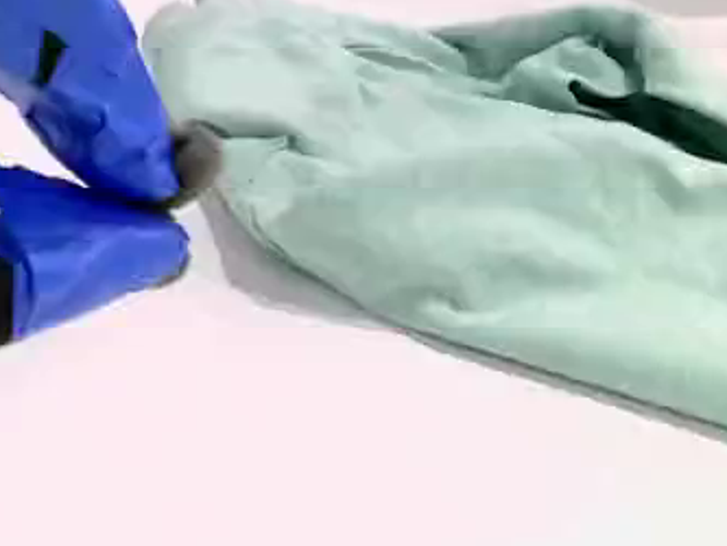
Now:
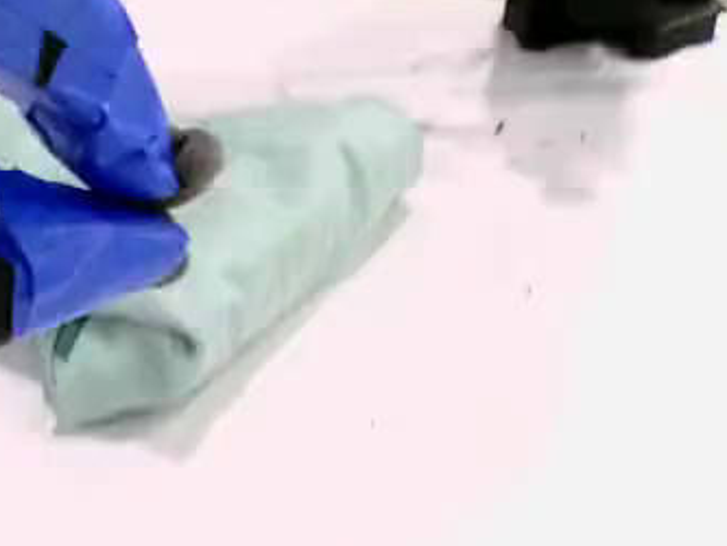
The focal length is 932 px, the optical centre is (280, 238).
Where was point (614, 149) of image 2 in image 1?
out of view
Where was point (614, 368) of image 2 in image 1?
out of view
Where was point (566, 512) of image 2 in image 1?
out of view
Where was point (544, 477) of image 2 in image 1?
out of view
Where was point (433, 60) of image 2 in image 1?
out of view
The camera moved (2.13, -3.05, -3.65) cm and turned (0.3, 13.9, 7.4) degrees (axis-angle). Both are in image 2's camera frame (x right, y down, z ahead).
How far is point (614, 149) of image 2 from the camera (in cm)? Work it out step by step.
In image 1: out of view, so can't triangulate
Estimated depth ~ 44.7 cm
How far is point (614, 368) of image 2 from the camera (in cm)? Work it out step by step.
In image 1: out of view, so can't triangulate
Estimated depth ~ 28.2 cm
